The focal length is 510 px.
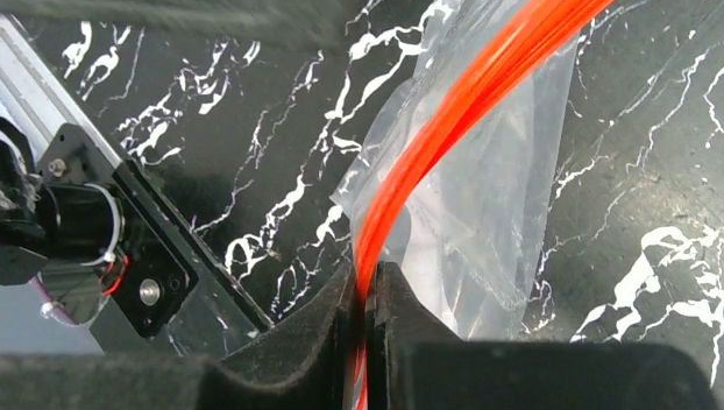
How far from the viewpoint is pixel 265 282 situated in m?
0.359

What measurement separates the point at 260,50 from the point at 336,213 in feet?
0.445

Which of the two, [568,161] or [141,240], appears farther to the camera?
[141,240]

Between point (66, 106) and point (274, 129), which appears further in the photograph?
point (66, 106)

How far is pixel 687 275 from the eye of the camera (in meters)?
0.247

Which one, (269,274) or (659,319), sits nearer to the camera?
(659,319)

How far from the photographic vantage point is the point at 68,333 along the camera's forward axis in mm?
446

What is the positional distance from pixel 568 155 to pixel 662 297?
9.0cm

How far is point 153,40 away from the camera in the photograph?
0.418m

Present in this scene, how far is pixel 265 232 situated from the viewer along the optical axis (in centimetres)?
36.1

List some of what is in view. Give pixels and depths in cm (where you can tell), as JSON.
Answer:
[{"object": "zip-top bag", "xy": [491, 197], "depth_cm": 29.1}, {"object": "zipper", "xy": [504, 56]}]

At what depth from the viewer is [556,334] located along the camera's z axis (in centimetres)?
27.4

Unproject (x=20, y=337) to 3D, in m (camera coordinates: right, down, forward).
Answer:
(-0.311, 0.121, 0.473)

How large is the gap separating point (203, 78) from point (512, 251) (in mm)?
264

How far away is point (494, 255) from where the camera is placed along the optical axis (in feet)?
0.942

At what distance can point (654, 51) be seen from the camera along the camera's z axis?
0.854ft

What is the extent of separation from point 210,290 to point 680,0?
0.352 m

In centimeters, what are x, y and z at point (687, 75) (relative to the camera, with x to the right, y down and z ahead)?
(17.0, -6.8, 25.3)
